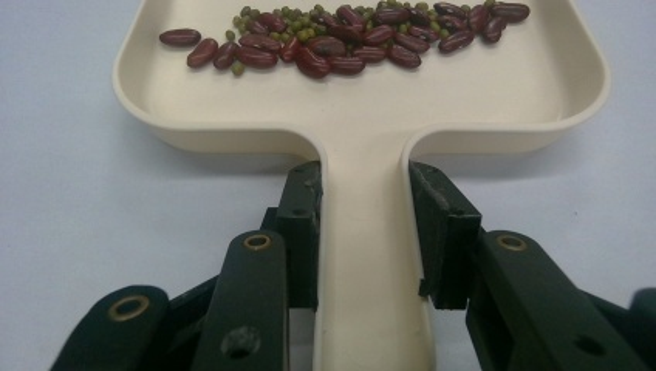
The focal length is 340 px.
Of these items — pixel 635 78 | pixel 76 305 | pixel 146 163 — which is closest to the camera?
pixel 76 305

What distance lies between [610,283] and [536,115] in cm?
5.8

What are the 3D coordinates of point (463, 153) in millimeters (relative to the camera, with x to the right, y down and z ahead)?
(44, -10, 109)

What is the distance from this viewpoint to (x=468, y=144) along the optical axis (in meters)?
0.102

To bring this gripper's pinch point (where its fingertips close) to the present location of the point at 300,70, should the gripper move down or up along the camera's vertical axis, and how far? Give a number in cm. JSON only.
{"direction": "up", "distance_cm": 5.0}

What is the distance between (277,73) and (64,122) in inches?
3.47

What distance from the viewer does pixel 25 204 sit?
116 millimetres

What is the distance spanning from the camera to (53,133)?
0.130 m

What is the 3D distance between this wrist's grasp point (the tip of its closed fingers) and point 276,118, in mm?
41

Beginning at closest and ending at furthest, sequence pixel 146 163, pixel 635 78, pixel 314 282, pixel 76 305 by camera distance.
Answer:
pixel 314 282 → pixel 76 305 → pixel 146 163 → pixel 635 78

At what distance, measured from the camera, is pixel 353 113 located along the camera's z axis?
0.385 ft

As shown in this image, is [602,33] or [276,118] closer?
[276,118]

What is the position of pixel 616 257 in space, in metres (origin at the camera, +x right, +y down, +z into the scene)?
(0.094, 0.024, 0.107)

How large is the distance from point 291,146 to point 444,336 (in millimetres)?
67

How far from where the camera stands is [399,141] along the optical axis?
0.110 metres

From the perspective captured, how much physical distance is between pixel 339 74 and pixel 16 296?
0.421 ft

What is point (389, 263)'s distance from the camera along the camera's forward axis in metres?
0.089

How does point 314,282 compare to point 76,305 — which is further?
point 76,305

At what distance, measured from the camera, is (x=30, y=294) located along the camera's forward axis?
102mm

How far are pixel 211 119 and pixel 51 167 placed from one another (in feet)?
0.211

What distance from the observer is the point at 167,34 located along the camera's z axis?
135 millimetres

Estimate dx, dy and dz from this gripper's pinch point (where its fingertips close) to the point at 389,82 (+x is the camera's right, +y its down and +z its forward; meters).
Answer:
(0.013, -0.045, 0.014)

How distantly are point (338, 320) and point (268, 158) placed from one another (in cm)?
5.5

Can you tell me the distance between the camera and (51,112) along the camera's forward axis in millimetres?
136

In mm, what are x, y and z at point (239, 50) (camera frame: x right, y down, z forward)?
(-34, -52, 129)

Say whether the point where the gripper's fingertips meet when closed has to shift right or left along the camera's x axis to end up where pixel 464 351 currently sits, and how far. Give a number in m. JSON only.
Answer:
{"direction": "right", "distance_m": 0.025}
